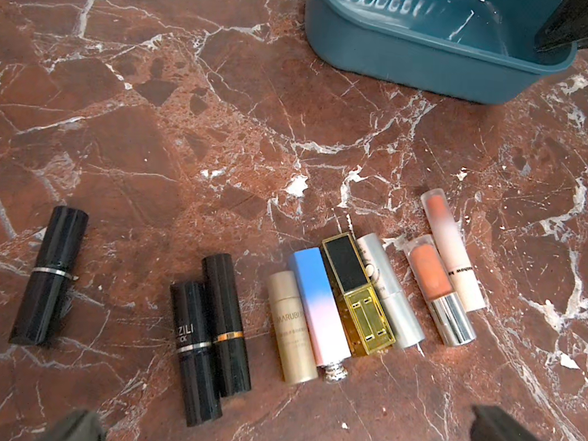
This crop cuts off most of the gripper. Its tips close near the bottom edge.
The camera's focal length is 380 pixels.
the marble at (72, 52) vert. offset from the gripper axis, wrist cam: 59 mm up.
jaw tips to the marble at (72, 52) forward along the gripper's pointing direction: 249 mm.
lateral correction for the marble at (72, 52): Left.
